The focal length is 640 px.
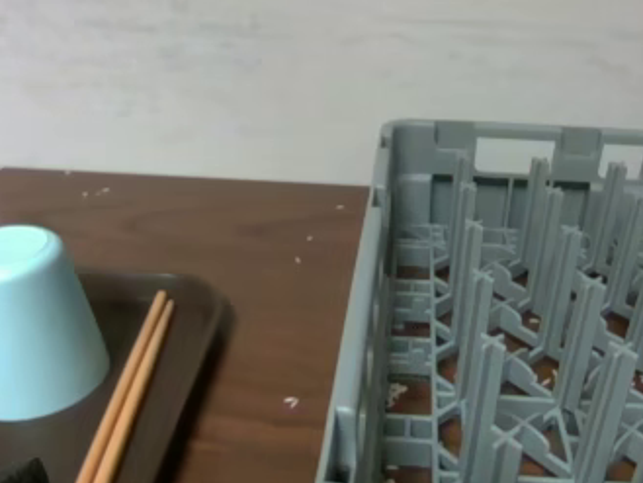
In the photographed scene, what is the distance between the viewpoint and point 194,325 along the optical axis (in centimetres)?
40.9

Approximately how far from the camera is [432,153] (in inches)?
18.74

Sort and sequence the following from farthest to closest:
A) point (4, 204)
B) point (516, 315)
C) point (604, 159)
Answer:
point (4, 204) > point (604, 159) > point (516, 315)

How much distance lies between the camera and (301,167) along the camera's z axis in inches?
24.26

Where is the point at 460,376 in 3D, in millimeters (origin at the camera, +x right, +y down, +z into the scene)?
(77, 75, 342)

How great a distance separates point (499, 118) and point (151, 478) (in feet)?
1.39

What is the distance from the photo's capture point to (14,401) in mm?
338

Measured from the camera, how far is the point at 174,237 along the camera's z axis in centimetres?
52.6

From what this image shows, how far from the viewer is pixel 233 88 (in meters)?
0.59

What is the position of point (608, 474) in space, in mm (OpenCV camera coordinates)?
(136, 110, 283)

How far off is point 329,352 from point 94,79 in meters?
0.38

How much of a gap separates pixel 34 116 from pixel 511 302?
0.48 meters

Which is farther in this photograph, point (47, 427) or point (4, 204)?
point (4, 204)

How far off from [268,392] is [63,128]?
1.324 ft

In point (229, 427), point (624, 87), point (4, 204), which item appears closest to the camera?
point (229, 427)

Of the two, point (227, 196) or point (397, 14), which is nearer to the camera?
point (397, 14)

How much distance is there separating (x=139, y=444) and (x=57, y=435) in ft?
0.15

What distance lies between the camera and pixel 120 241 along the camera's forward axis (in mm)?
521

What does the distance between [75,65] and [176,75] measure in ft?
0.31

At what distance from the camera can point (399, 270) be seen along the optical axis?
44.9 centimetres

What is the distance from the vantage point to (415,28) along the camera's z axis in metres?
0.54

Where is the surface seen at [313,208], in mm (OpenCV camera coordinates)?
(-5, -29, 572)

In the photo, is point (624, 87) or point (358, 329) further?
point (624, 87)
